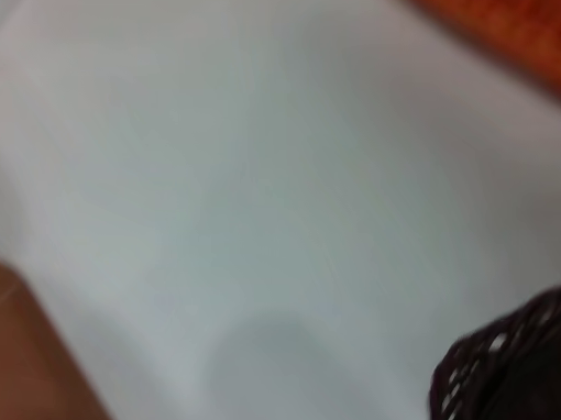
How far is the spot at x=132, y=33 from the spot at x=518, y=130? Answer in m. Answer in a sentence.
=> The actual distance between the spot at x=132, y=33 and the spot at x=518, y=130 is close to 0.276 m.
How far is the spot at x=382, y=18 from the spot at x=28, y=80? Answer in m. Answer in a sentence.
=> The actual distance between the spot at x=382, y=18 and the spot at x=28, y=80 is close to 0.254 m.
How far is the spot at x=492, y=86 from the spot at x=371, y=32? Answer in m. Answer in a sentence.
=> The actual distance between the spot at x=492, y=86 and the spot at x=371, y=32 is close to 0.090 m.
